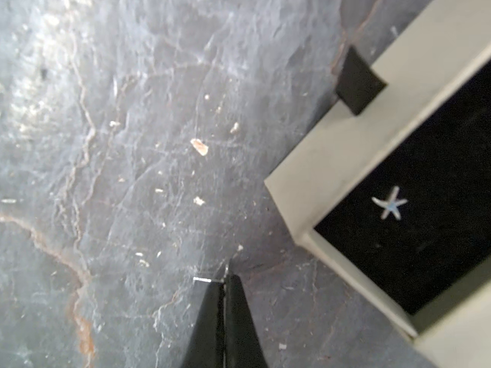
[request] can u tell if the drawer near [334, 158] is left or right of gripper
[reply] right
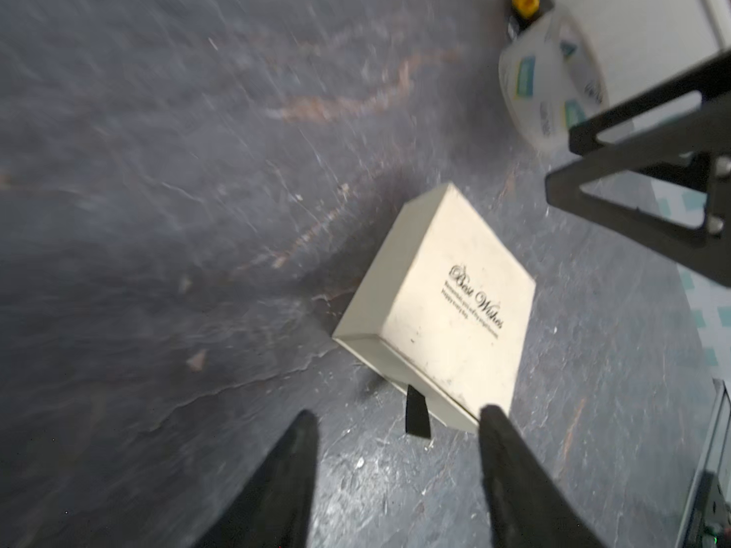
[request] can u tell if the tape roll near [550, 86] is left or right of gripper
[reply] right
